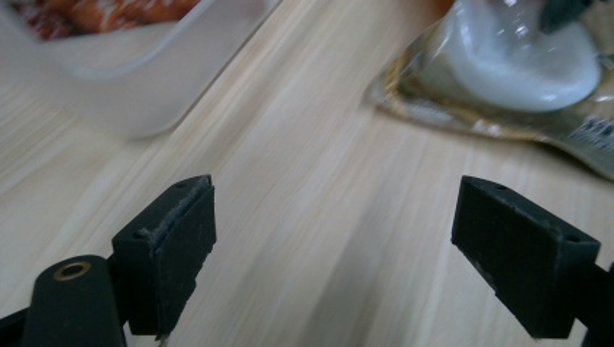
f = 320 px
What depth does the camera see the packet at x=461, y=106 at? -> 16 cm
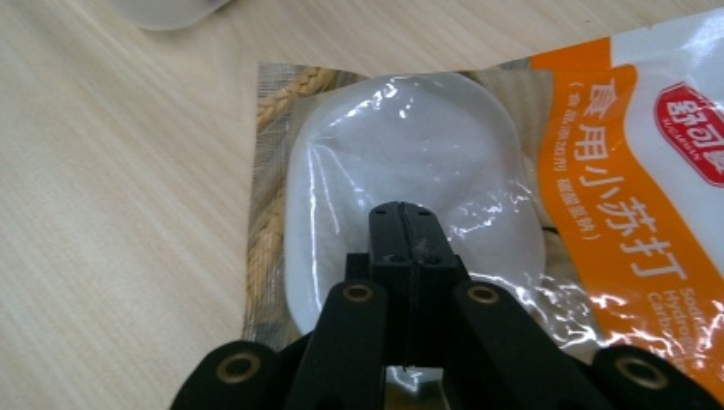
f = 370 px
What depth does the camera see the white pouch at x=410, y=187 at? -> 12 cm
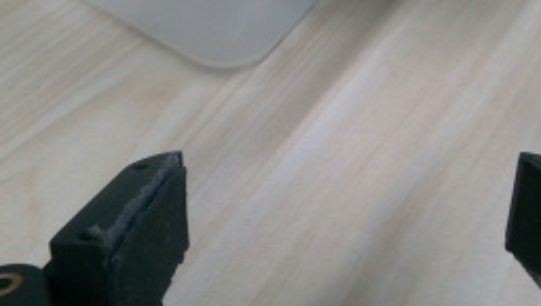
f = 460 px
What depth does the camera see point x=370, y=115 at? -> 17 cm
